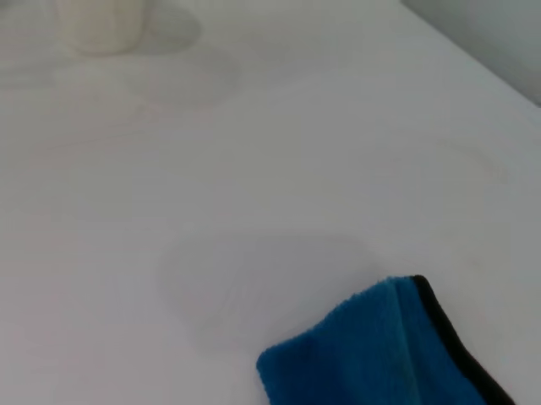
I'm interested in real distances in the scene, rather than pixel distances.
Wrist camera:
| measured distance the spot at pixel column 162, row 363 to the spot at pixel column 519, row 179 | 230 mm. |
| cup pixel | column 102, row 24 |
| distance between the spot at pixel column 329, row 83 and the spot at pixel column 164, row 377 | 220 mm. |
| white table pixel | column 321, row 126 |
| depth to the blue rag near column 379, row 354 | 216 mm. |
